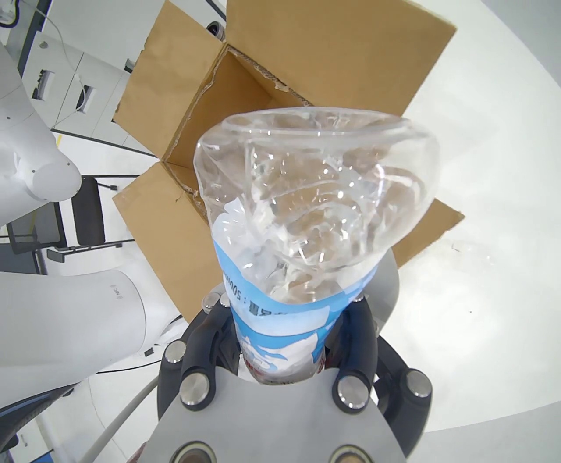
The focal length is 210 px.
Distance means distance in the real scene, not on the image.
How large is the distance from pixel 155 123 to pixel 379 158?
45.7cm

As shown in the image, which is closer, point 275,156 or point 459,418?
point 275,156

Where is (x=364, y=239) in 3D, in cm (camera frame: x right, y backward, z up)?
(2.7, -6.6, -0.2)

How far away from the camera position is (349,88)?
8.50 inches

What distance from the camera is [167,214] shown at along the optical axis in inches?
14.40

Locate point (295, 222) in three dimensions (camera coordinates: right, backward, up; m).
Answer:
(0.005, -0.064, 0.003)

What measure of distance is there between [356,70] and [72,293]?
0.577 metres

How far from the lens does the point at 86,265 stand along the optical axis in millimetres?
2098

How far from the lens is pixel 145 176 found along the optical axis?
39.7 cm

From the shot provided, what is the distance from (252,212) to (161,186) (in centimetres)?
38.8

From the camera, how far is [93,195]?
126.4 cm

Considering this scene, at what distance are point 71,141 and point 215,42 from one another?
2.956m

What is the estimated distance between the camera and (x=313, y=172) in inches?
2.52

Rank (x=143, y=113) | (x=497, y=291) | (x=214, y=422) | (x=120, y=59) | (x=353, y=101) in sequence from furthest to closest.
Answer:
(x=120, y=59) > (x=143, y=113) > (x=497, y=291) > (x=353, y=101) > (x=214, y=422)

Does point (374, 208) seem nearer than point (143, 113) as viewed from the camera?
Yes

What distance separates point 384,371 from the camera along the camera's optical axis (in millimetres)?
78

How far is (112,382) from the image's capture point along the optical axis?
1769 mm
